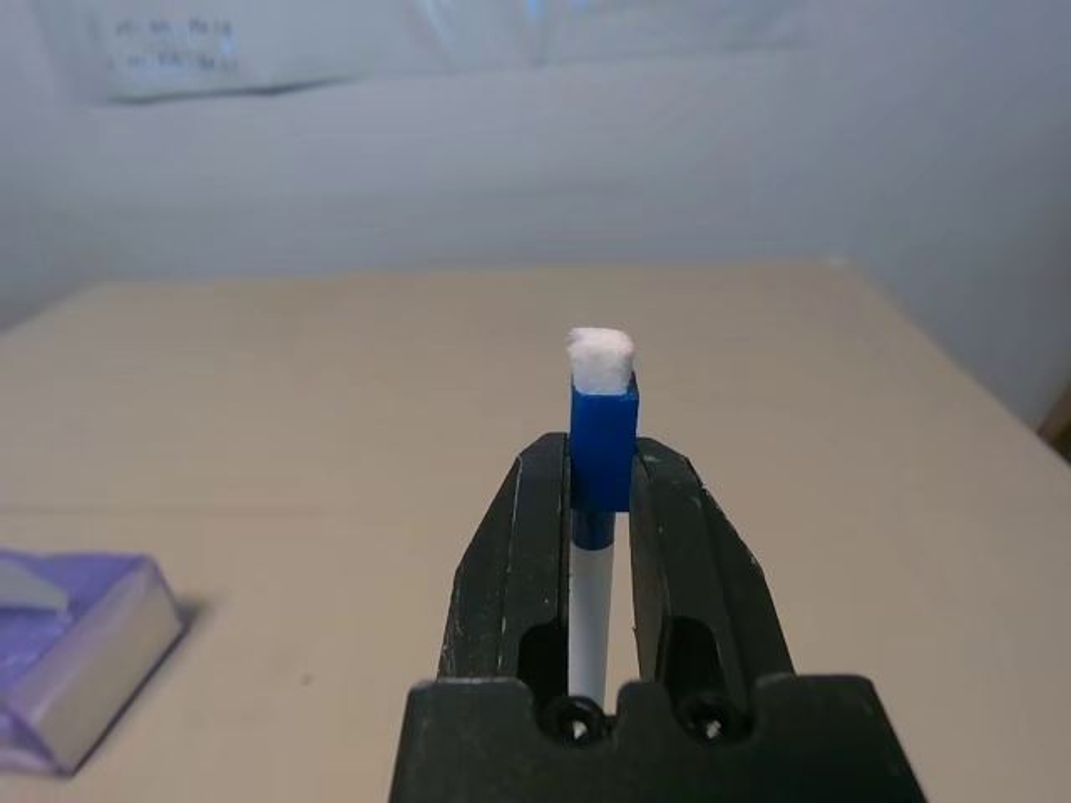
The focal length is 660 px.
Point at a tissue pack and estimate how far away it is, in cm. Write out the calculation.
Position in the image: (76, 643)
Edges: (92, 554), (92, 751)
Size in the image = 751 − 554 = 197 px
True size ≈ 9.9 cm
Depth = focal length × true size ÷ size in the image = 660 × 9.9 ÷ 197 = 33.2 cm
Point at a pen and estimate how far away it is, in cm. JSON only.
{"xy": [601, 439], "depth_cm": 11.6}
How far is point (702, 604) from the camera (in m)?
0.08
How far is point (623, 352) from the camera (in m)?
0.11
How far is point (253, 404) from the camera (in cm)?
66.2
